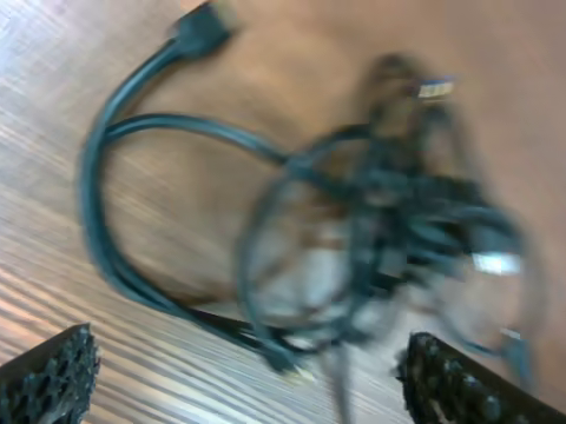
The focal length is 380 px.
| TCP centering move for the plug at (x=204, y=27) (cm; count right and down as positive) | [-2.0, -7.2] |
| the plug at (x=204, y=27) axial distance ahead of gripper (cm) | 9.7 |
